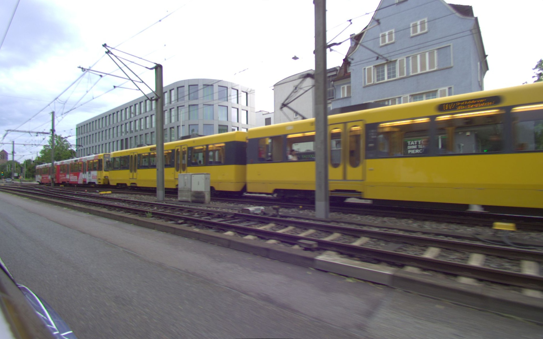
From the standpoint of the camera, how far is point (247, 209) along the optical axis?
11360mm

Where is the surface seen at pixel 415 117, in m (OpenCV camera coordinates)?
(4.46, -1.50, 8.49)

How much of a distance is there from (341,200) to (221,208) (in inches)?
187

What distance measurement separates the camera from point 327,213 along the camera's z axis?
8.92m

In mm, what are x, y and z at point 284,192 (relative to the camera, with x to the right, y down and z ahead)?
(744, 980, 11843)

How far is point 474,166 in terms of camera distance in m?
7.46

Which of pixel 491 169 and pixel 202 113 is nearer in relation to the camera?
pixel 491 169

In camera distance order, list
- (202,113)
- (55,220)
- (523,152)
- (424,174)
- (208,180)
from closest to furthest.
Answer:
(523,152)
(424,174)
(55,220)
(208,180)
(202,113)

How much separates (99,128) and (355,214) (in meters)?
85.8

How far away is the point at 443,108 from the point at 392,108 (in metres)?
1.41

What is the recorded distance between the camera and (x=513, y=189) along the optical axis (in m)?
6.95

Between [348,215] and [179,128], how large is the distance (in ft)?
155

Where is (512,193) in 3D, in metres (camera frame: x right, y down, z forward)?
(6.04, 0.61, 6.94)

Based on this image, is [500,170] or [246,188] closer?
[500,170]

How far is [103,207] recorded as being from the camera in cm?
1223

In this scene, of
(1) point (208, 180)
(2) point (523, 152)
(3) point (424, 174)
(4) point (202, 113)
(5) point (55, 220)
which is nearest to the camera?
(2) point (523, 152)

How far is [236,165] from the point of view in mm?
13948

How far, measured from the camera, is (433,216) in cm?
838

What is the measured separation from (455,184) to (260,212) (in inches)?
235

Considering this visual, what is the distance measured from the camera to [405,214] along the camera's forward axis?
29.3 ft

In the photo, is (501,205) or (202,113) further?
(202,113)

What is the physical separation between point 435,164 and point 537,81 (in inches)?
112

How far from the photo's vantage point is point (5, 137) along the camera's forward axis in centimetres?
3886
